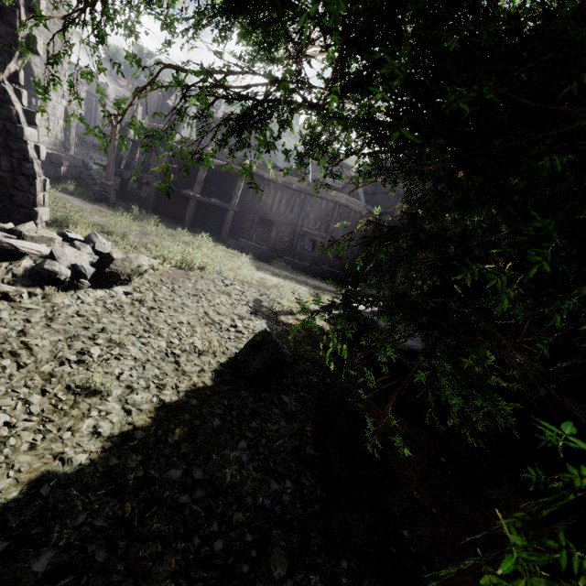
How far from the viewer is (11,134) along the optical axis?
7.54 meters

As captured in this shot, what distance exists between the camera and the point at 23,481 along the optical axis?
10.5 feet

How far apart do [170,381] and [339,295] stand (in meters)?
12.3

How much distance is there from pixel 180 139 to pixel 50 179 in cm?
752

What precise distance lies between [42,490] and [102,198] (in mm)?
16376

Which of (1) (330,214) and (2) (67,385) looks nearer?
(2) (67,385)

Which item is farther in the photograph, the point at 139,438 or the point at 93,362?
the point at 93,362

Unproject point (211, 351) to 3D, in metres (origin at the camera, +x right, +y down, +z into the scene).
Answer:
(-1.80, 1.29, 6.52)

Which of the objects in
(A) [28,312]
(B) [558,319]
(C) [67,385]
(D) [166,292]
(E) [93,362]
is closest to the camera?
(B) [558,319]

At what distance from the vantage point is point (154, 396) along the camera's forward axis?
193 inches

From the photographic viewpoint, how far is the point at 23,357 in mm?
4641

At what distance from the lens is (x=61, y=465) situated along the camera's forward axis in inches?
137

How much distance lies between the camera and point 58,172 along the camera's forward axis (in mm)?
15617

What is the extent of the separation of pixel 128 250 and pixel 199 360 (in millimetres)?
6605

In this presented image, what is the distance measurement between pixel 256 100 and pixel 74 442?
4531mm

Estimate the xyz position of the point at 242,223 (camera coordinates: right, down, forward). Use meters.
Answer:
(-3.63, -4.94, 20.92)

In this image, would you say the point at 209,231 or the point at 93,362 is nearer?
the point at 93,362

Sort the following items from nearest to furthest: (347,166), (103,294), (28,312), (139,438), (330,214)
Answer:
1. (139,438)
2. (28,312)
3. (103,294)
4. (330,214)
5. (347,166)

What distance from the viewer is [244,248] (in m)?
17.9

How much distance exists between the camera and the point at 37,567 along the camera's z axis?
2.66 meters

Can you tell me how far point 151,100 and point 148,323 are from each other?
55045 mm

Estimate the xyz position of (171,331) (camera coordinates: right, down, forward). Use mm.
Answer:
(-2808, 901, 6781)

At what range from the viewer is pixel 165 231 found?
1466cm
